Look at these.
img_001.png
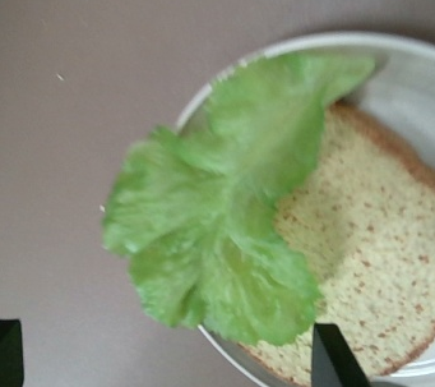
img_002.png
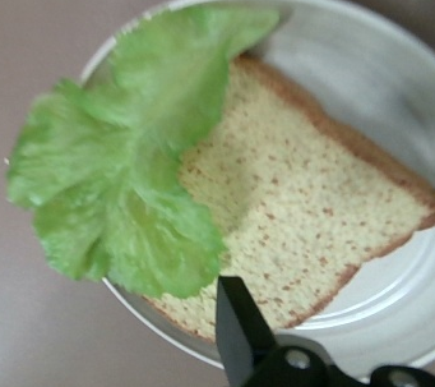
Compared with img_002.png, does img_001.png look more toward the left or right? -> Left.
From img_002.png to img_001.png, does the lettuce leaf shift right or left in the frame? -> Right.
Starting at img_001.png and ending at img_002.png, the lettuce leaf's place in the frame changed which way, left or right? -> Left.
